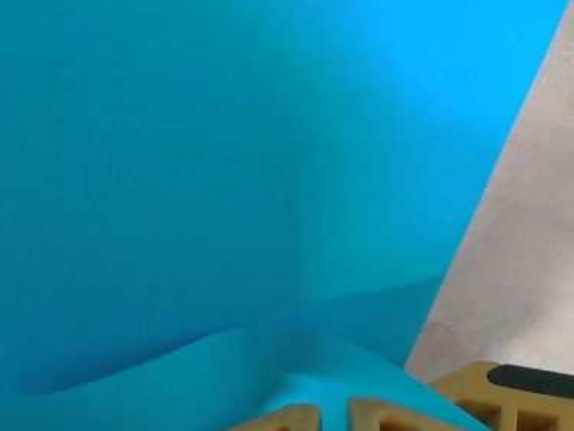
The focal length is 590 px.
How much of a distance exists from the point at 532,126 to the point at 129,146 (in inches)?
3.66

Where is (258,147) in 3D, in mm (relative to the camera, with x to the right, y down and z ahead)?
(-3, -8, 75)

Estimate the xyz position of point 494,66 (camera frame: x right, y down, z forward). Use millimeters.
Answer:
(36, -26, 101)

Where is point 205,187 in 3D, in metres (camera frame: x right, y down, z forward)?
(-0.010, -0.003, 0.072)

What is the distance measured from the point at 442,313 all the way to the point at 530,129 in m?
0.05

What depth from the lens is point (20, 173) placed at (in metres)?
0.06

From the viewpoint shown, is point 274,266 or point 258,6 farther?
point 274,266

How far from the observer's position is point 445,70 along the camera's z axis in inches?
3.64

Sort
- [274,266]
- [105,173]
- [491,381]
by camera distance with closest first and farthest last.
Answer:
[105,173] → [274,266] → [491,381]

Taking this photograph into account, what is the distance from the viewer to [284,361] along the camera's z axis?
94 millimetres

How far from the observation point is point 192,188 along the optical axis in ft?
0.23

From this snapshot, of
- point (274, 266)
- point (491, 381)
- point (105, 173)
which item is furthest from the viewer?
point (491, 381)

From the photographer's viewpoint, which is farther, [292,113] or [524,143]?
[524,143]

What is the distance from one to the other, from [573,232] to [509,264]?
0.04 meters

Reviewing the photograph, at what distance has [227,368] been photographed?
0.281 feet

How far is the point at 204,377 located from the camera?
83mm

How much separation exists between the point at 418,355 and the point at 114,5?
108mm

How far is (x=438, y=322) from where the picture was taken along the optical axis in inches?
5.38

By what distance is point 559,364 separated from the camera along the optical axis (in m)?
0.24

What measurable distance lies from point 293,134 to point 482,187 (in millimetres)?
57

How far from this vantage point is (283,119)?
0.07 m
